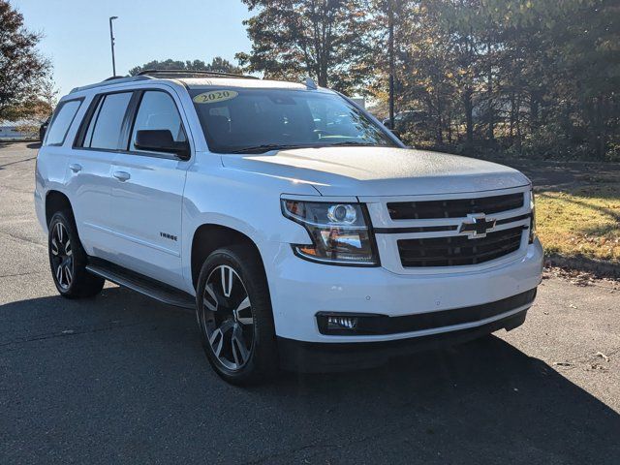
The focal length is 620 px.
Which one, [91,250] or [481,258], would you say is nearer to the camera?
[481,258]

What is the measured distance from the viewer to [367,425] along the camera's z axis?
345 cm

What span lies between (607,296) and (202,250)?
154 inches

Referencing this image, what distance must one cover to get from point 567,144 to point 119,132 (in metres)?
15.1

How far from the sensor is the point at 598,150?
1673 centimetres

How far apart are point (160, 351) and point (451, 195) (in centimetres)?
251

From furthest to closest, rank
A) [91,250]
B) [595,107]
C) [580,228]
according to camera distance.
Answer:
1. [595,107]
2. [580,228]
3. [91,250]

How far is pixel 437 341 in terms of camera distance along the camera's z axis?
3.49 m

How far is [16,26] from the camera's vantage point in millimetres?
39375

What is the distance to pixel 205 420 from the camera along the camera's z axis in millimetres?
3545

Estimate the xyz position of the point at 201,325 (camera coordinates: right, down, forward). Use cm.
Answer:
(-74, 64, 423)

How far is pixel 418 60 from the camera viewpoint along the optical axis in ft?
71.1

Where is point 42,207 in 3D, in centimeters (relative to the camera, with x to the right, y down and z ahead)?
(-287, -27, 667)

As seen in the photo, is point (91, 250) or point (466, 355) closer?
point (466, 355)

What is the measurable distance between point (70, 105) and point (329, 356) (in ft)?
14.9

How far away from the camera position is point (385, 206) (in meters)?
3.36

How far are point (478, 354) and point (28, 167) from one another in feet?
75.8

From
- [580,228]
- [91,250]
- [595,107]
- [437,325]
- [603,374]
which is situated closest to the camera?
[437,325]

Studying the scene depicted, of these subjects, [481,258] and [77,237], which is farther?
[77,237]

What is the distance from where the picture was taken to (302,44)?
97.6 ft

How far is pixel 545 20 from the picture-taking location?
1050 cm

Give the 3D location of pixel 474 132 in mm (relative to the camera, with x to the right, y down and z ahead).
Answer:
(5522, -3372, 20906)

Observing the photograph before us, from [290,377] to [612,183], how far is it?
10.6m
